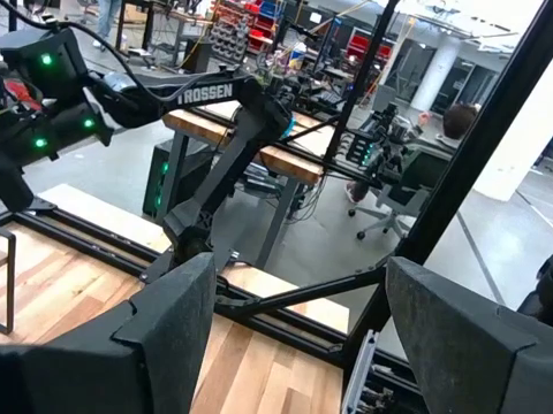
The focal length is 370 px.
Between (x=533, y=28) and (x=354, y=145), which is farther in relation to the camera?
(x=354, y=145)

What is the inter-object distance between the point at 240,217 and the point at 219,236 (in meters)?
0.324

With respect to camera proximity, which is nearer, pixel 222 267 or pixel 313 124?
pixel 222 267

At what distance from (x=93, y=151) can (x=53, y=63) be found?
107.17 inches

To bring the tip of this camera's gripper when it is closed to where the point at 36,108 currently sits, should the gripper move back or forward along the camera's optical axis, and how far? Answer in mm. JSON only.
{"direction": "forward", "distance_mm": 304}

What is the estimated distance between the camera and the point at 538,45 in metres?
0.448

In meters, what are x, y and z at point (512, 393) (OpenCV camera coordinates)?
(0.039, 0.031, 0.061)

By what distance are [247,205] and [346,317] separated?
81.84 inches

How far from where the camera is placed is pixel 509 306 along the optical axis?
283.7cm

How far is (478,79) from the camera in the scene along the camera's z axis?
467.0 centimetres

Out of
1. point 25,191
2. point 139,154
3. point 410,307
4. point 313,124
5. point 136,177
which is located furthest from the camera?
point 139,154

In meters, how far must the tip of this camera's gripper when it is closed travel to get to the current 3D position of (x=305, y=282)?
2.240

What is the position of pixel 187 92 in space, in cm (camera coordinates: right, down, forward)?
(-12.6, -16.1, 52.4)

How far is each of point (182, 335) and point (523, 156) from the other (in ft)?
18.499

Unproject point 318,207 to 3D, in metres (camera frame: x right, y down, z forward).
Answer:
(0.366, 0.005, 3.274)

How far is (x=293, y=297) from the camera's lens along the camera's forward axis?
68.0 centimetres

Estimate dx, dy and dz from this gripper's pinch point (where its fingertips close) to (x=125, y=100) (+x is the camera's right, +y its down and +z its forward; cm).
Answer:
(-19.5, -15.0, 34.5)

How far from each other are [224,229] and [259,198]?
23.67 inches

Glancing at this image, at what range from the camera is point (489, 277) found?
3.165 m

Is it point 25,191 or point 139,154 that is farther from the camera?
point 139,154

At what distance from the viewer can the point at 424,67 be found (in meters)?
4.761

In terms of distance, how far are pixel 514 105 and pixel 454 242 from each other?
3.531 meters

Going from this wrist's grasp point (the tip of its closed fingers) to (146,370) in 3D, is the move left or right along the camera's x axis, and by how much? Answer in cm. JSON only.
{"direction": "left", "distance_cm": 3.1}

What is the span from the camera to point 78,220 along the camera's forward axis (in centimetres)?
79.2

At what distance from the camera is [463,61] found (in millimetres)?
4644

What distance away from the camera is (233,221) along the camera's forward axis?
8.503ft

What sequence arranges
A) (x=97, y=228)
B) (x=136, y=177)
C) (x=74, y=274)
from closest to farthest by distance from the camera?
(x=74, y=274) < (x=97, y=228) < (x=136, y=177)
